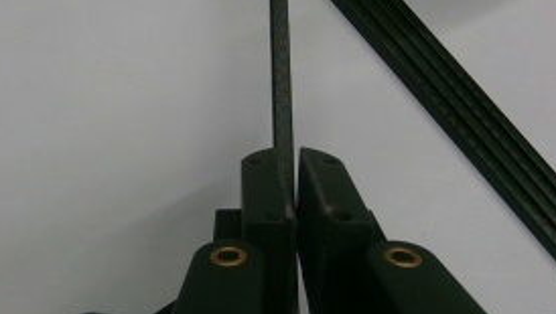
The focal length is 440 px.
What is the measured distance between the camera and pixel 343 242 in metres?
0.077

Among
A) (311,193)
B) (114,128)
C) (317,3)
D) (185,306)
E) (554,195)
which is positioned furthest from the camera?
(317,3)

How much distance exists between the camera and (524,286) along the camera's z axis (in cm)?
14.4

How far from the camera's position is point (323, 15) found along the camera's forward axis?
7.04 inches

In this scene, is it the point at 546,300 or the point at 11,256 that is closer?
the point at 11,256

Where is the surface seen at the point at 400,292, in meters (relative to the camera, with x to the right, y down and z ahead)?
(0.018, 0.020, 0.065)

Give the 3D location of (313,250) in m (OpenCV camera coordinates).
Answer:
(0.007, 0.018, 0.085)

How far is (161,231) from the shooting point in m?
0.127

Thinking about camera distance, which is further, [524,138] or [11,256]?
[524,138]

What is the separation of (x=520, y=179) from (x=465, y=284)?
4.5cm

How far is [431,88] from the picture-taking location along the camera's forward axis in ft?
0.552

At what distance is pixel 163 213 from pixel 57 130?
0.142ft

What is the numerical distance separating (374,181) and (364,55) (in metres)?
0.053

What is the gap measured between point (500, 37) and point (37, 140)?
0.611ft

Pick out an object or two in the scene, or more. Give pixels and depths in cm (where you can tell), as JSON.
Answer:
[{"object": "thin black rod", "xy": [281, 35]}, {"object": "strip", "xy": [520, 165], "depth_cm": 16.2}]

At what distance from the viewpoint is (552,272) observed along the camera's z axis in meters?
0.149

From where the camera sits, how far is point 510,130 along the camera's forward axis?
16.8 centimetres

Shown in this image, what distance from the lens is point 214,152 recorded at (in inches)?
5.58
